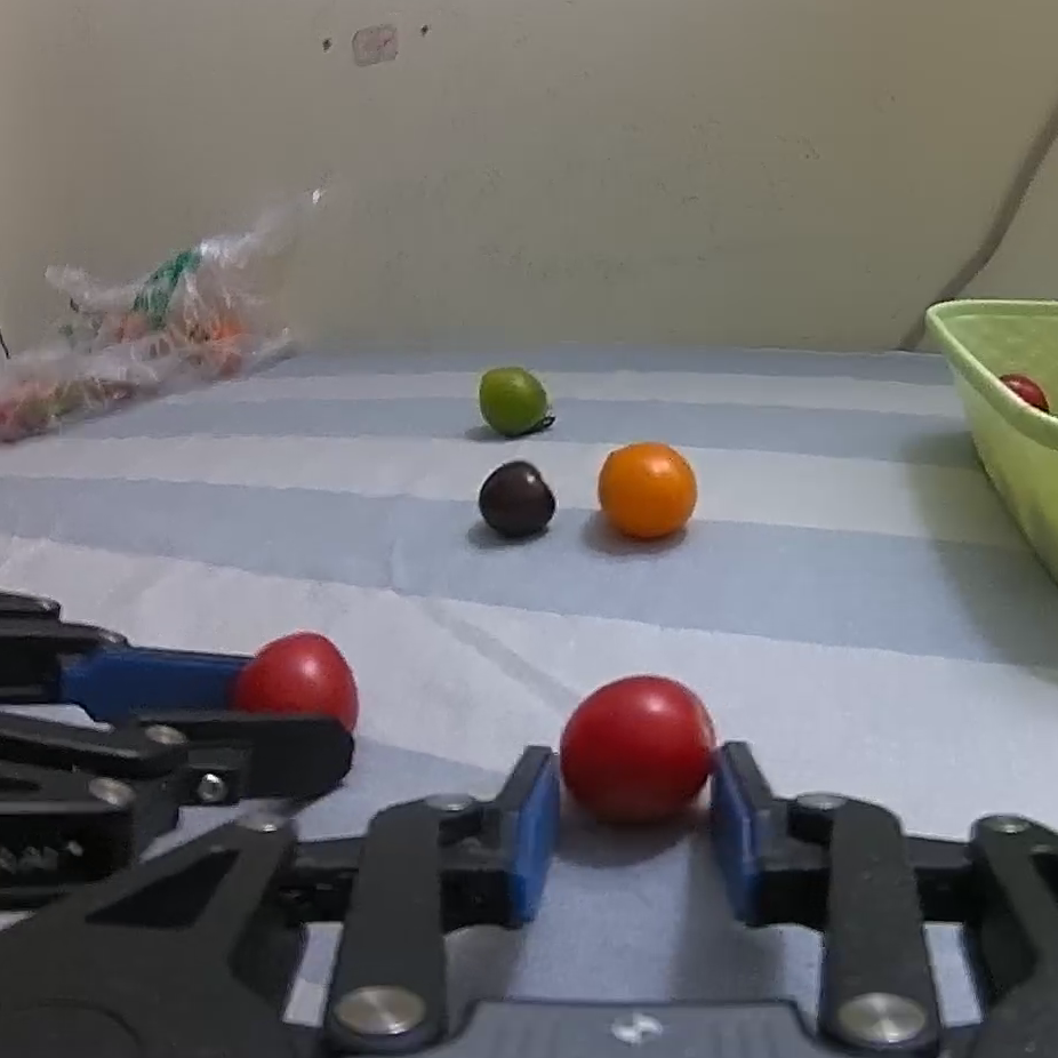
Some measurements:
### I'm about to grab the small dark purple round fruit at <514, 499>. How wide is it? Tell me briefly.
Best guess: 0.023 m.

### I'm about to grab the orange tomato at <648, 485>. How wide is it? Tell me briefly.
Best guess: 0.030 m.

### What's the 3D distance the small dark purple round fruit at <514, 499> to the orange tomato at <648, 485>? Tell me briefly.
0.045 m

